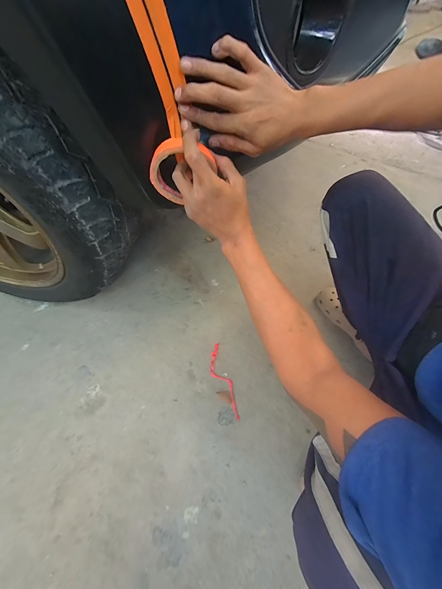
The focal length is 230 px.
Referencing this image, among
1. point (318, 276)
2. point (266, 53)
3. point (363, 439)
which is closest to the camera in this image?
point (363, 439)

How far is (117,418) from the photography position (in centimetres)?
59.6

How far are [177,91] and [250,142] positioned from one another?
110 millimetres

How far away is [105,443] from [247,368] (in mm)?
401

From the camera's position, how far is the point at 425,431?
216mm

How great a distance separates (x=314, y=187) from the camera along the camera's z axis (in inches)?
43.99

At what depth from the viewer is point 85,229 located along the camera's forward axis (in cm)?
44.9

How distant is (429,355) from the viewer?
345 millimetres

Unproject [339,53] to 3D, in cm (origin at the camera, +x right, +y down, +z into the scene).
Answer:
(23.7, -48.4, 47.1)

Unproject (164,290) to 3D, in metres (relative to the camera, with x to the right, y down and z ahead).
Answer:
(-0.193, -0.013, 0.802)

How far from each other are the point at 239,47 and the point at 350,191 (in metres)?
0.282

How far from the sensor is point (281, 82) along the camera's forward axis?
30.4 centimetres

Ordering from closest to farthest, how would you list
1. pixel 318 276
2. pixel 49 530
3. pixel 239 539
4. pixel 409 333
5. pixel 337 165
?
pixel 409 333 < pixel 239 539 < pixel 49 530 < pixel 318 276 < pixel 337 165

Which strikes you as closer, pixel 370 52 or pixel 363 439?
pixel 363 439

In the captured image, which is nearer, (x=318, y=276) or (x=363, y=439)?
(x=363, y=439)

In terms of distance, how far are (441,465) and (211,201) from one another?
348 millimetres

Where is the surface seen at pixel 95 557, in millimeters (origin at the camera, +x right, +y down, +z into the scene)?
(-253, 529, 473)

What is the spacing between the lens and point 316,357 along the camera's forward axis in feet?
0.990

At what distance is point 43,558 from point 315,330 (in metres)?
0.702

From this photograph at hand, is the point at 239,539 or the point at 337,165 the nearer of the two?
the point at 239,539

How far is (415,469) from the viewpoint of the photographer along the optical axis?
178mm

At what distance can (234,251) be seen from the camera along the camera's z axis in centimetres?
36.0

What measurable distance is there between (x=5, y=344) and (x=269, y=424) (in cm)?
79.8
